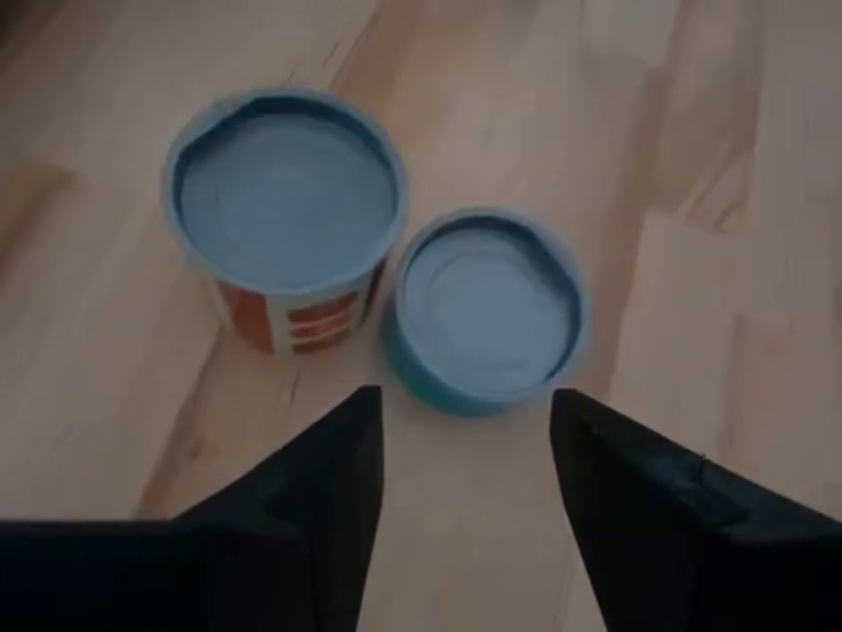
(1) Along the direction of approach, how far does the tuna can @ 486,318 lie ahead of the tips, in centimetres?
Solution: approximately 8.1 centimetres
